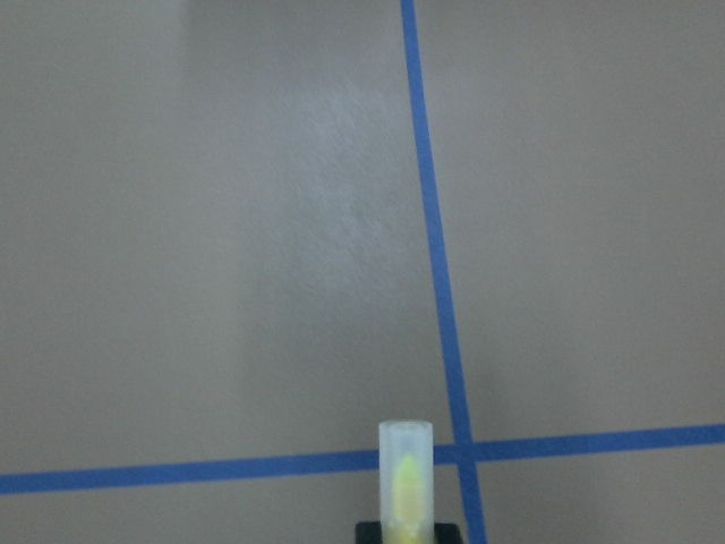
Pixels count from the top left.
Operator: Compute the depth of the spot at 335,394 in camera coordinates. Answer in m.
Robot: Roughly 0.301 meters from the viewpoint.
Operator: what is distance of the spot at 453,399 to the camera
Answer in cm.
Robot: About 29.8 centimeters.
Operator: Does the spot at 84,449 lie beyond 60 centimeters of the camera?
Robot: No.
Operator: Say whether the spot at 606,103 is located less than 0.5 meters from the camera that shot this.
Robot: Yes.
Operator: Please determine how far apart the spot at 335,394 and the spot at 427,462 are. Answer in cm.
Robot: They're about 15.3 centimeters apart.
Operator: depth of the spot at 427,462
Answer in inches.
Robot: Approximately 6.0 inches.
